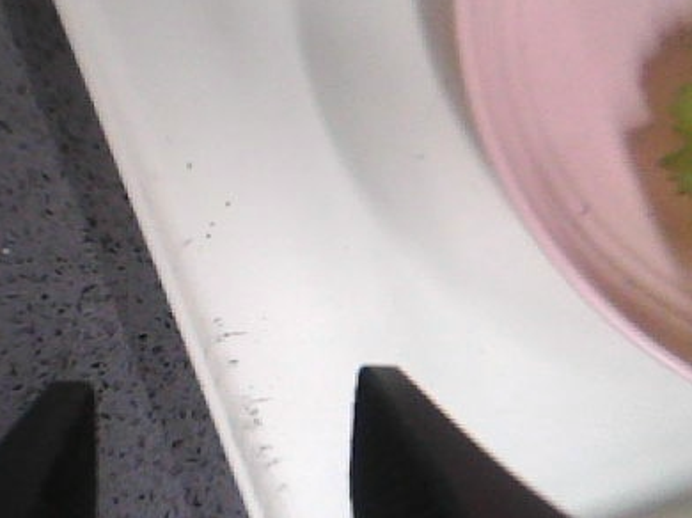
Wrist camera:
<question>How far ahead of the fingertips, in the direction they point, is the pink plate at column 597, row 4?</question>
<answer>approx. 112 mm</answer>
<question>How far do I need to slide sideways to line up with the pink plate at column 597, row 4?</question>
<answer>91 mm right</answer>
